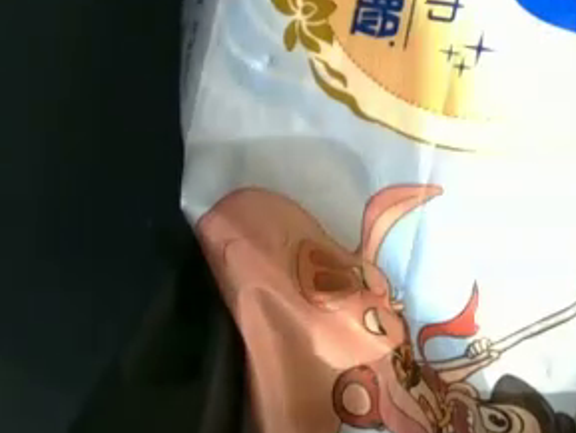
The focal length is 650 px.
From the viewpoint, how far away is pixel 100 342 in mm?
221

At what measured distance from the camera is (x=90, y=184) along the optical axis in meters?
0.221

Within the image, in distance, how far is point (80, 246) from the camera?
0.222 meters

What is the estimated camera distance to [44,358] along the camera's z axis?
0.734 feet

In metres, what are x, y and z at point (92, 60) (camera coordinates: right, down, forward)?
(-0.063, -0.051, 0.220)

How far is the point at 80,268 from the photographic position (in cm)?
22.2

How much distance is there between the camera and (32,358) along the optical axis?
0.224m

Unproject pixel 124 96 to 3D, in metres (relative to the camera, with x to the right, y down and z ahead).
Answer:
(-0.053, -0.039, 0.219)

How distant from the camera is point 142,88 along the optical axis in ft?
0.715

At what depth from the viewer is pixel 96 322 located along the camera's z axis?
22.1cm

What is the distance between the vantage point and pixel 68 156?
0.222 m

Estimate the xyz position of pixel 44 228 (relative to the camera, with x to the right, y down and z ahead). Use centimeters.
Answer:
(-7.9, 0.4, 22.4)
